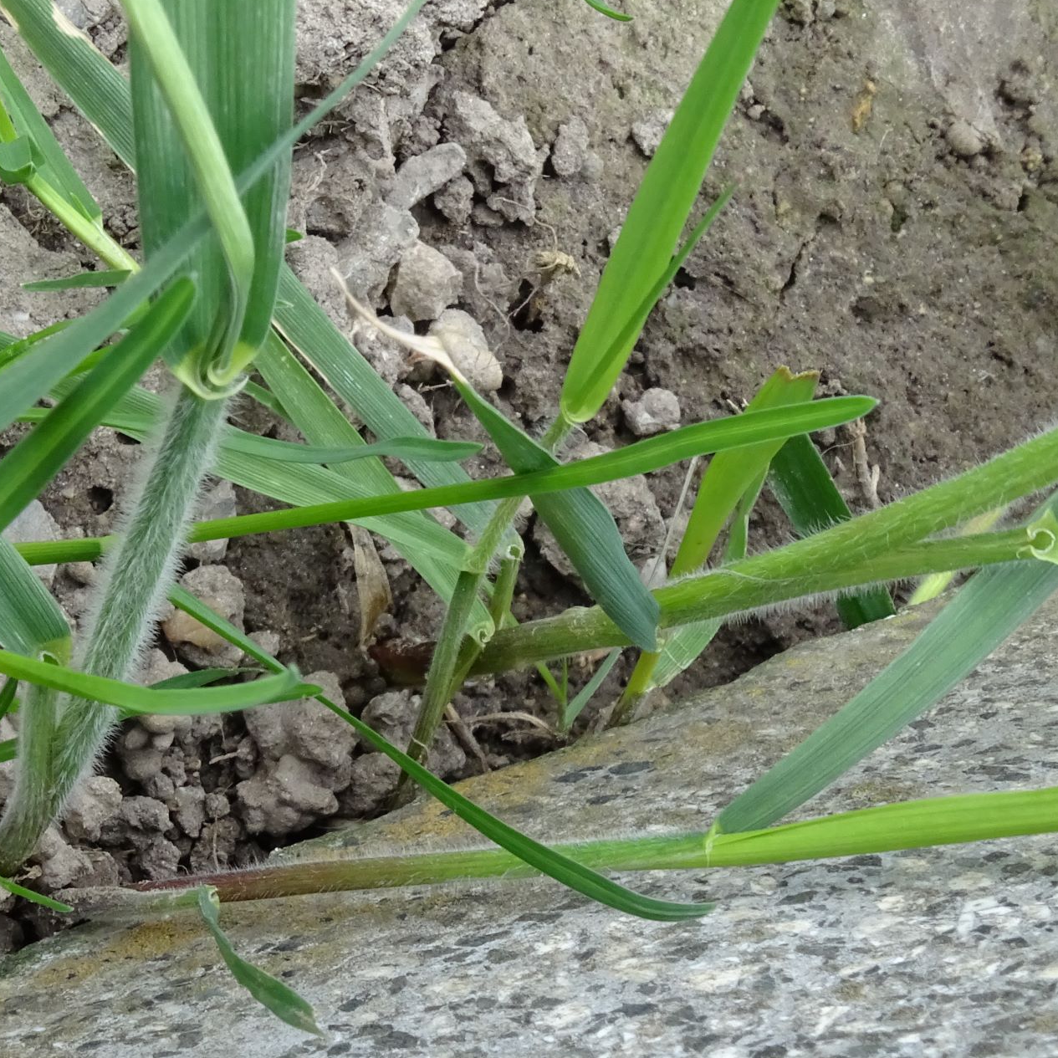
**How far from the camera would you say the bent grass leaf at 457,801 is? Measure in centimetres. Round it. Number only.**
13

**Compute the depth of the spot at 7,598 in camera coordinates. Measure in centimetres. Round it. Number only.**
14

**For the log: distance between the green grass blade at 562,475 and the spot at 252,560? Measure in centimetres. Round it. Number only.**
7

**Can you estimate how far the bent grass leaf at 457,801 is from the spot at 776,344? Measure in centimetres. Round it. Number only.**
12

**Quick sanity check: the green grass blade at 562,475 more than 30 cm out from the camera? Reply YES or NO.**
NO

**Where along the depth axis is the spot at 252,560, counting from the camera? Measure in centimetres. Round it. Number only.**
21

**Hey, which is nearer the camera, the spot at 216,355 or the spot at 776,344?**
spot at 216,355

